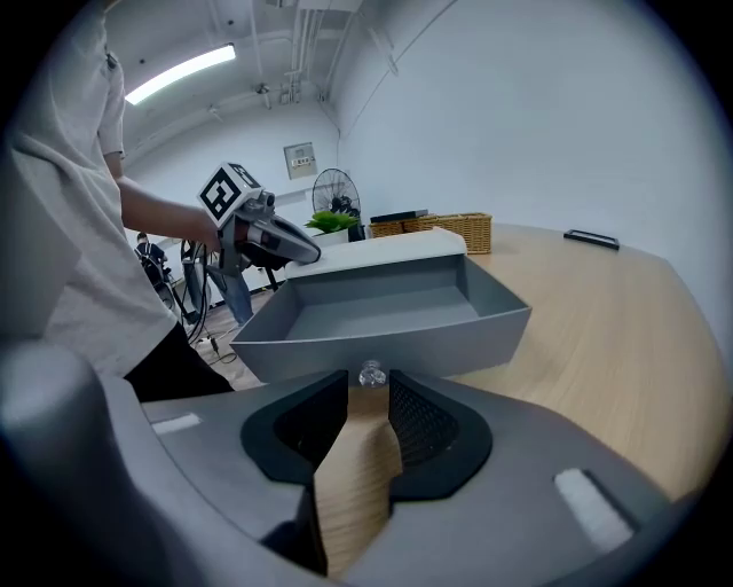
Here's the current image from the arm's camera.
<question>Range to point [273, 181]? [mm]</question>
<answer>Looks like 2237 millimetres.</answer>
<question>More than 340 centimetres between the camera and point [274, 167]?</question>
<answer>Nope.</answer>
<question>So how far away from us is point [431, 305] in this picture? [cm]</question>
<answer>It's about 20.7 centimetres away.</answer>
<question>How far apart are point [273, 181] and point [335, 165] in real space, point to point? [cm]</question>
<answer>My estimate is 101.8 centimetres.</answer>
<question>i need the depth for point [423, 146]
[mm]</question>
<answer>About 997 millimetres from the camera.</answer>
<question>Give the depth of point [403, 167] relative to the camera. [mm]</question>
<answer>Around 1288 millimetres.</answer>
